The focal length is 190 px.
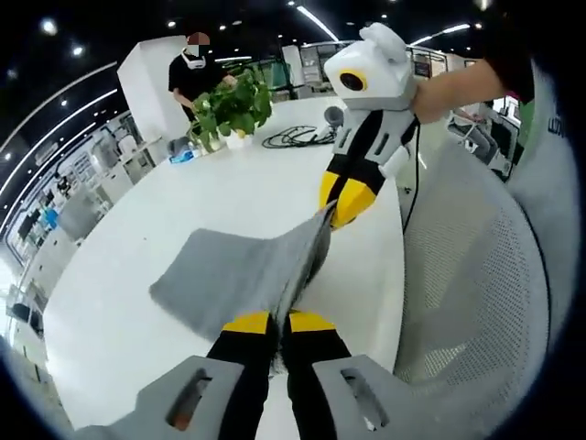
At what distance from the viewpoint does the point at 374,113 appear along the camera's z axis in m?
0.167

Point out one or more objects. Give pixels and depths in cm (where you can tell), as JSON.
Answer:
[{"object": "white table", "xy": [183, 202], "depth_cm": 51.9}, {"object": "potted plant", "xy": [233, 105], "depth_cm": 58.7}, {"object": "standing person", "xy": [197, 69], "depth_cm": 111.1}, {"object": "grey towel", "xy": [240, 275], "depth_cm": 29.6}, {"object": "black cable coil", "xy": [298, 137]}]

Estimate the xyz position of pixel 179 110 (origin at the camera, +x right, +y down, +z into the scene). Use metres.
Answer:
(-1.732, -1.832, 2.411)

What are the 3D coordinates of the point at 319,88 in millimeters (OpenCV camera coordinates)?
(983, -4085, 4801)

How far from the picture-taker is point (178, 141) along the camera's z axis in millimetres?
775

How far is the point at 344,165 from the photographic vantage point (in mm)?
179

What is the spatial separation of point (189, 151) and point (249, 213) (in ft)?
2.080

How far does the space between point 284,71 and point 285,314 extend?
206.7 cm

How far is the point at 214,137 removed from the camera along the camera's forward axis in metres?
0.670

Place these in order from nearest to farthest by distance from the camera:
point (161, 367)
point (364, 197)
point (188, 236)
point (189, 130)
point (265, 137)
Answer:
point (364, 197) → point (161, 367) → point (188, 236) → point (189, 130) → point (265, 137)

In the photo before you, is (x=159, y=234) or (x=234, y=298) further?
(x=159, y=234)

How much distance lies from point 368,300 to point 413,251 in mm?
118

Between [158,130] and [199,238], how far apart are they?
3197 millimetres

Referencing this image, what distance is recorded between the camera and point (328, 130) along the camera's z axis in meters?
0.652

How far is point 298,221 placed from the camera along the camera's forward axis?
0.367 meters

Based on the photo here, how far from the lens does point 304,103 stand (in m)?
1.326

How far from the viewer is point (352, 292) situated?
245 mm

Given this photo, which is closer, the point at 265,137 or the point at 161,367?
the point at 161,367
